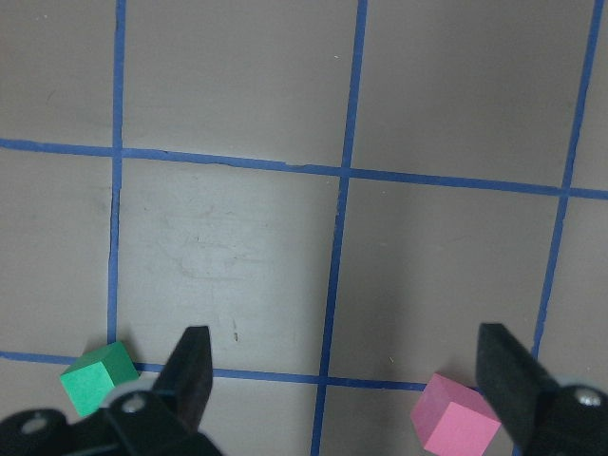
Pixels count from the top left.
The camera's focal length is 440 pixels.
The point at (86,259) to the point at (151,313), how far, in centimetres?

8.9 cm.

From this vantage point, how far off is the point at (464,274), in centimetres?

49.1 cm.

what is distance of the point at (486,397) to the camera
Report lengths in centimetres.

13.6 cm.

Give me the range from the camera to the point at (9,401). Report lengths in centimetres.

50.4 cm.

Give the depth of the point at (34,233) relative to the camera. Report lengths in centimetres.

47.3 cm.

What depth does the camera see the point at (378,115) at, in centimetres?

46.1 cm.

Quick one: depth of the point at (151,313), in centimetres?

49.0 cm.

